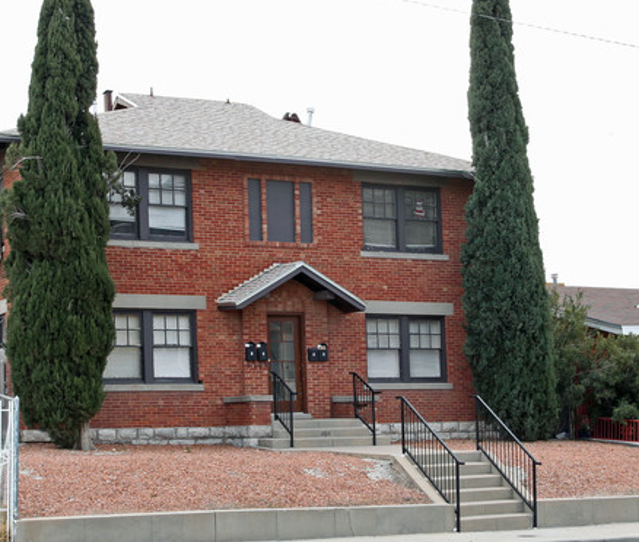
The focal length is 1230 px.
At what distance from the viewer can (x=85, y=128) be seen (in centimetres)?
2254

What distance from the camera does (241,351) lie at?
2523 cm

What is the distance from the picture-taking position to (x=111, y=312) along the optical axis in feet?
74.8

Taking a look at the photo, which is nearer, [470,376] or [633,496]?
[633,496]

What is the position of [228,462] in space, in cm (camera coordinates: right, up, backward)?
(-149, -314, -2011)

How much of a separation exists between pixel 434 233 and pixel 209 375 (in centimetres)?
653

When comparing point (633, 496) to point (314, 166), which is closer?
point (633, 496)

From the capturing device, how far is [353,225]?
2700 cm

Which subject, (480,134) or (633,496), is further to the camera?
(480,134)

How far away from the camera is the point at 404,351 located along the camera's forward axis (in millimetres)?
27298

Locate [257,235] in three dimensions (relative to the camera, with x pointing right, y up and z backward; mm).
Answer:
(-1310, 754, -25954)

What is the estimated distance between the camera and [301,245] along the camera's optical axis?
2637 cm

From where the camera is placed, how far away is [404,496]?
1940 centimetres

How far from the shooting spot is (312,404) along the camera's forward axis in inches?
1014

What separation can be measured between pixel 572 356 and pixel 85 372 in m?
11.6

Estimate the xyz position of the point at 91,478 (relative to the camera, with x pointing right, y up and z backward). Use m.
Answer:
(-3.33, -3.04, -17.81)

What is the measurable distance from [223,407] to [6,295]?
5.00 m

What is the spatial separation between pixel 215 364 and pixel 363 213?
5.00 m

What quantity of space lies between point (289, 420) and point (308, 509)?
660cm

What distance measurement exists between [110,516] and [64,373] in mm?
6069

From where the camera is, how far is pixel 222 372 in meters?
25.1
